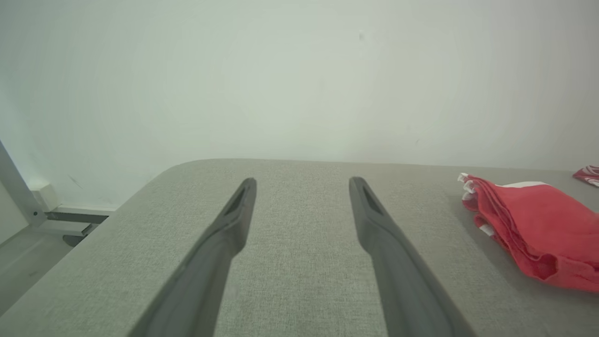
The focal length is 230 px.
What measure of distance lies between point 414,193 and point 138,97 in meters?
0.709

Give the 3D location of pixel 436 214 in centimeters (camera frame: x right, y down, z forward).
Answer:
(18.8, 5.1, 31.0)

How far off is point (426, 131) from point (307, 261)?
54.1 centimetres

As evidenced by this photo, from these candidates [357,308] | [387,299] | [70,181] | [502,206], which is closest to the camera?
[387,299]

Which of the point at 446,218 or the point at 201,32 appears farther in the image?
the point at 201,32

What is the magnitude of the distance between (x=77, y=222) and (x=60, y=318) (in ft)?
2.462

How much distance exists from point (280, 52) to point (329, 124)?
214 mm

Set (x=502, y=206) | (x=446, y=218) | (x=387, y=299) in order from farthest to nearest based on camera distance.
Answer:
(x=446, y=218) > (x=502, y=206) > (x=387, y=299)

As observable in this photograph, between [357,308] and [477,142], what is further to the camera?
[477,142]

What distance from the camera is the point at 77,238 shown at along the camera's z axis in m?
0.673

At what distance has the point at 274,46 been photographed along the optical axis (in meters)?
0.534

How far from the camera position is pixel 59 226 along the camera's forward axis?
2.265ft

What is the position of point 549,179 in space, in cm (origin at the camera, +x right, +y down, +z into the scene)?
(49.7, 0.4, 42.9)

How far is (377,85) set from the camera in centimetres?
56.4

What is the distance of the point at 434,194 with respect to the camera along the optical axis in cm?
35.3

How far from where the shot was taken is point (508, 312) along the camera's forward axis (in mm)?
197

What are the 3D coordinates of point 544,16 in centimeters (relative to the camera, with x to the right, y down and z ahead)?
(56.5, -37.3, 47.9)

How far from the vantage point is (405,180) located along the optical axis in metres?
0.399

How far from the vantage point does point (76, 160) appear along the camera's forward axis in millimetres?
691

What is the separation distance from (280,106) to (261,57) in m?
0.124

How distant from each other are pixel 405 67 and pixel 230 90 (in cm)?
43.9

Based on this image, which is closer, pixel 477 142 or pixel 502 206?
pixel 502 206

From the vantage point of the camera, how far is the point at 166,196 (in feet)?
1.189
